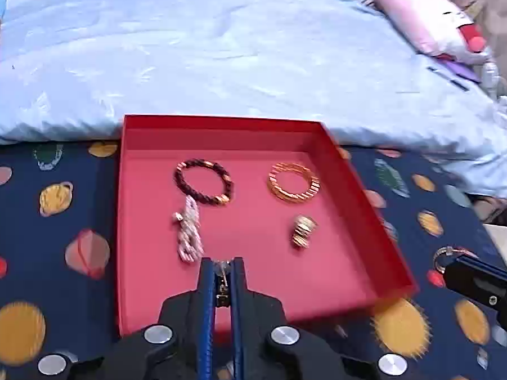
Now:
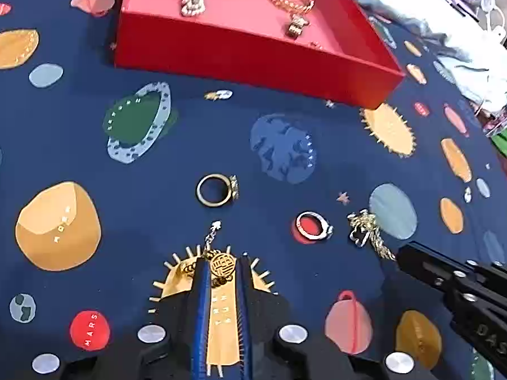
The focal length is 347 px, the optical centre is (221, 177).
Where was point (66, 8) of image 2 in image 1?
[62, 267]
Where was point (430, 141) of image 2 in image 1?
[444, 317]
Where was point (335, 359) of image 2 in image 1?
on the gripper
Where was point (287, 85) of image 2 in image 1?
hidden
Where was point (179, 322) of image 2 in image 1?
on the gripper
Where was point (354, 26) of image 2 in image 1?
[362, 215]
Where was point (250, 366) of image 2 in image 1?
on the gripper
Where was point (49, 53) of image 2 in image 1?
[59, 339]
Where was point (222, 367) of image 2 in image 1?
out of view
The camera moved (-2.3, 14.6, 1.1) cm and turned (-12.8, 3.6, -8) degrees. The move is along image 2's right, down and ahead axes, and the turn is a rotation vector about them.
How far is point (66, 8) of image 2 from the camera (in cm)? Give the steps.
Same point in image 1: (62, 267)
Lens distortion: too large to triangulate
Depth by eye ≈ 25.9 cm
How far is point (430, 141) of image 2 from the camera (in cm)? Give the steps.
Same point in image 1: (444, 317)
Lens distortion: too large to triangulate
Depth by eye ≈ 31.8 cm
